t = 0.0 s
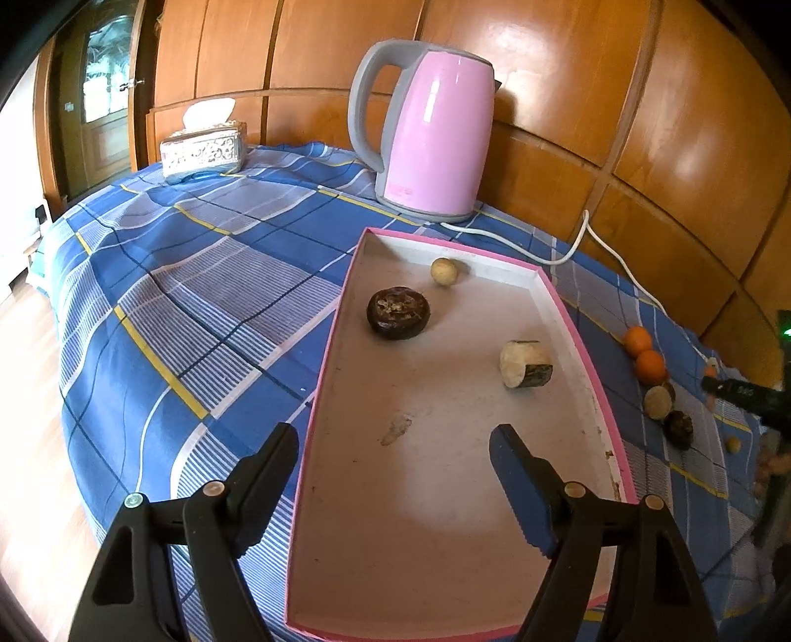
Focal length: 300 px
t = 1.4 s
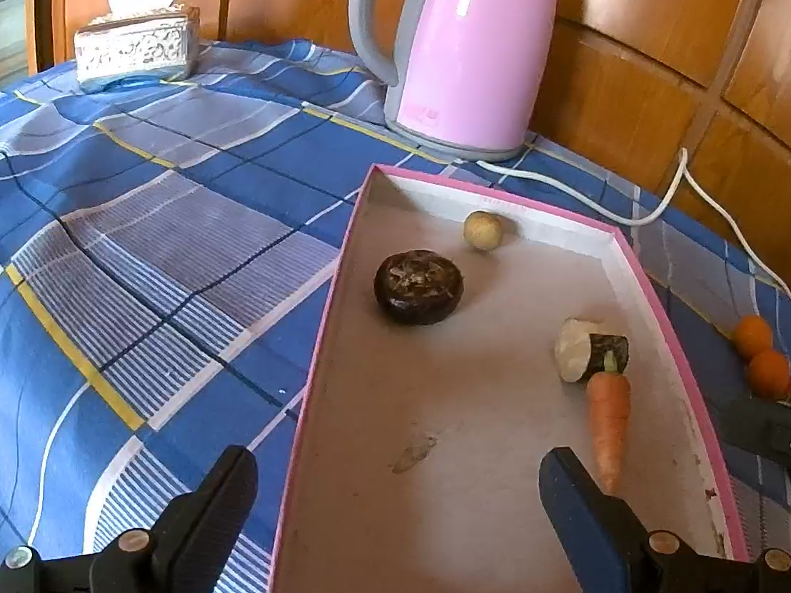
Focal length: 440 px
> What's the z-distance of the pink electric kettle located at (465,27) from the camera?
300 mm
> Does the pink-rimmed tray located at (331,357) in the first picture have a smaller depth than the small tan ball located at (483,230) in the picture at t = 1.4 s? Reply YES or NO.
YES
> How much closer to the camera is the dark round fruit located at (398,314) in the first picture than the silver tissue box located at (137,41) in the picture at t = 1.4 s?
197 mm
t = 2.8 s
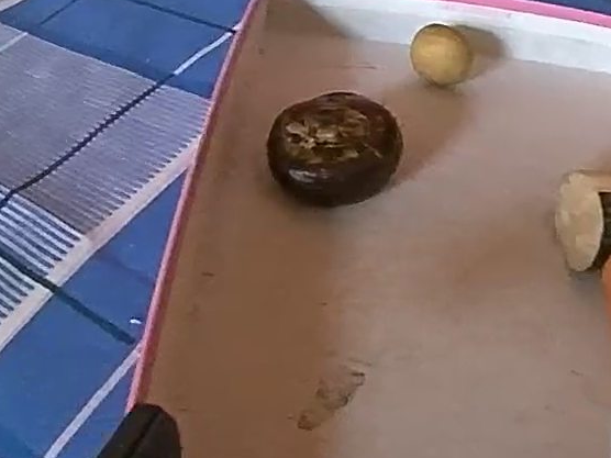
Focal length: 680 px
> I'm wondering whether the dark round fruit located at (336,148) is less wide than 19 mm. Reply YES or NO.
NO
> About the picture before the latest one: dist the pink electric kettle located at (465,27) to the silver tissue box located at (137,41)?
425 mm
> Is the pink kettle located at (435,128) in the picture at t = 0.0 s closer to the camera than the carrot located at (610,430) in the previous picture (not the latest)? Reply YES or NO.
NO
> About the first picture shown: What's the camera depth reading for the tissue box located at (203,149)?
398 mm
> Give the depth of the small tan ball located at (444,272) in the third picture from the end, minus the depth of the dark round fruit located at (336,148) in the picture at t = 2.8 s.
49 mm
